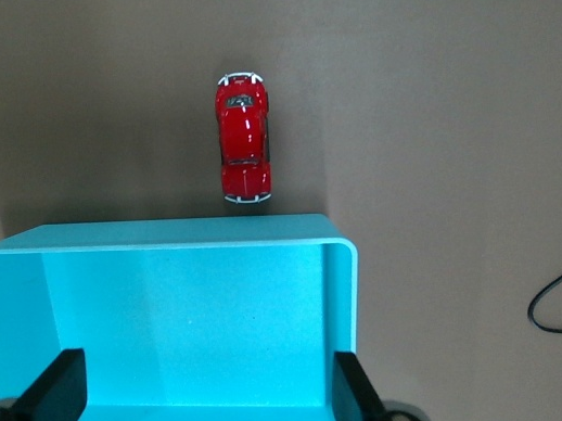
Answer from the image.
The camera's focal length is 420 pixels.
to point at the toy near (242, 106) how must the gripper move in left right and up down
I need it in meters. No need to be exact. 0.01 right and 0.12 up
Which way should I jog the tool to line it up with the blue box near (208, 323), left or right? left
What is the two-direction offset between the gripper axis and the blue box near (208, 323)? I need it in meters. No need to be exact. 0.02 left and 0.09 down
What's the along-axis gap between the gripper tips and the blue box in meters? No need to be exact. 0.27
